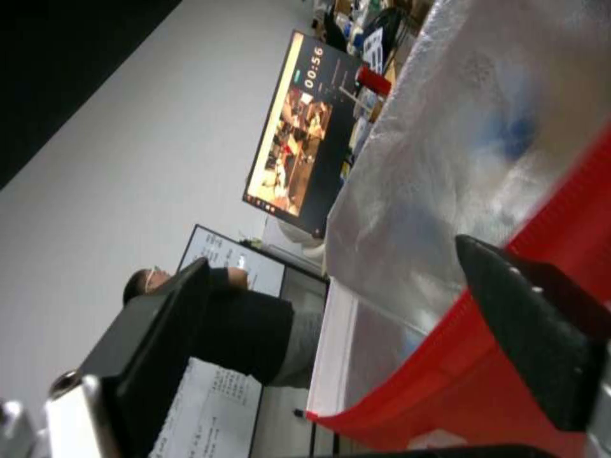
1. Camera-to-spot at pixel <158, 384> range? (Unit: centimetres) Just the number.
8.3
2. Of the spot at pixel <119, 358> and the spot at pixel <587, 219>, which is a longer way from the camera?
spot at pixel <587, 219>
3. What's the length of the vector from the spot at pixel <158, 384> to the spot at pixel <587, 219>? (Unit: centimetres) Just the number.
14.1
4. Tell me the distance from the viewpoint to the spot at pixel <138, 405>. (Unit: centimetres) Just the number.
7.4
